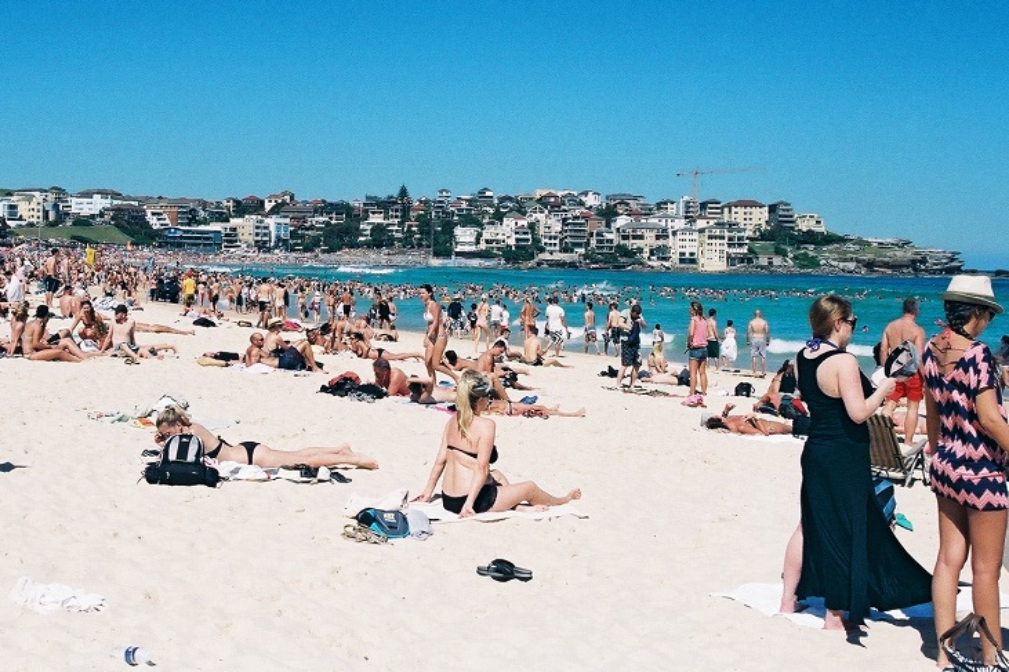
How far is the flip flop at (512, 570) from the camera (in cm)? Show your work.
Edges: (489, 570), (531, 570)
Physical span: about 23.1 cm
Apparent span = 531 - 489 = 42 px
Focal length: about 940 px
Depth = focal length * physical span / apparent span = 940 * 23.1 / 42 = 517.0 cm
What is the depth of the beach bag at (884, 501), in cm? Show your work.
Edges: (882, 476), (890, 525)
Physical span: about 25.4 cm
Apparent span = sqrt((890 - 882)^2 + (525 - 476)^2) = 50 px
Depth = focal length * physical span / apparent span = 940 * 25.4 / 50 = 477.5 cm
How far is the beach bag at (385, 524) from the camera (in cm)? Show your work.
Edges: (355, 519), (409, 525)
Physical span: about 33.1 cm
Apparent span = sqrt((409 - 355)^2 + (525 - 519)^2) = 54 px
Depth = focal length * physical span / apparent span = 940 * 33.1 / 54 = 576.2 cm
